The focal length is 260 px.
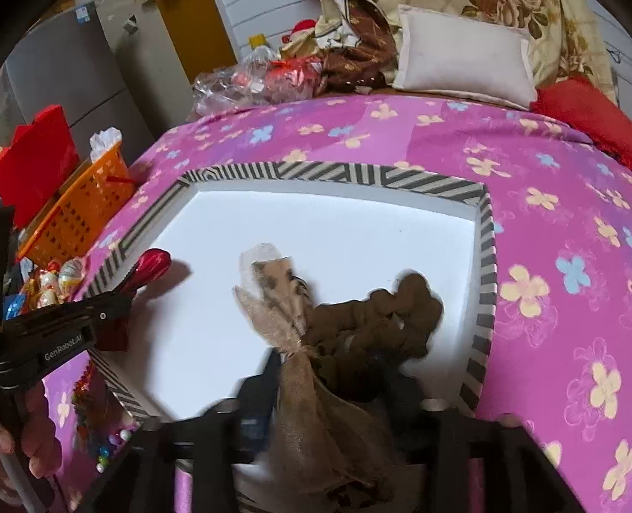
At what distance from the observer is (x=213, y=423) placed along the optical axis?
64 millimetres

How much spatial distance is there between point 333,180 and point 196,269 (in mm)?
143

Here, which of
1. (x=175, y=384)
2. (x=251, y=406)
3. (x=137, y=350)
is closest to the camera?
(x=251, y=406)

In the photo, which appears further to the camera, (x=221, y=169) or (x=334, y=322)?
(x=221, y=169)

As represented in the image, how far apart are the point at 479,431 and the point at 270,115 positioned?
0.605m

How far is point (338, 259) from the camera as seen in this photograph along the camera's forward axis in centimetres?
18.6

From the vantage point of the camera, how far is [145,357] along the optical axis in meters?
0.170

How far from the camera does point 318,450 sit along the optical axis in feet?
0.248

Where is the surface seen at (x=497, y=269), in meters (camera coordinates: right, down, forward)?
(0.125, 0.005, 0.151)

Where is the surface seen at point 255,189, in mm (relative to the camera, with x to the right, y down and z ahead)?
(-64, -73, 270)

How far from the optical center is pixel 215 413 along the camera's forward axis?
0.226ft

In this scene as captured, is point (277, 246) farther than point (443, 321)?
Yes

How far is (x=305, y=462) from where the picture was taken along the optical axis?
74mm

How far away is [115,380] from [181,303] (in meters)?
0.086

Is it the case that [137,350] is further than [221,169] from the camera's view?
No

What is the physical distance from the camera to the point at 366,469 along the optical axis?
7.3cm

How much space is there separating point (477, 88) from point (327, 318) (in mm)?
722

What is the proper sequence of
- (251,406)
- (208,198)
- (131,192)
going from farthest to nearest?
(131,192)
(208,198)
(251,406)

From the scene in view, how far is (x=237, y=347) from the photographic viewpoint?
0.519ft

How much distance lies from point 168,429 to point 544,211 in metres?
0.302

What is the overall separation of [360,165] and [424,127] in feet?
0.515

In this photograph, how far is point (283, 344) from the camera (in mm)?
119

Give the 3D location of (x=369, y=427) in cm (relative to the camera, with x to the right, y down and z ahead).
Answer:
(2.0, 6.3, 8.1)
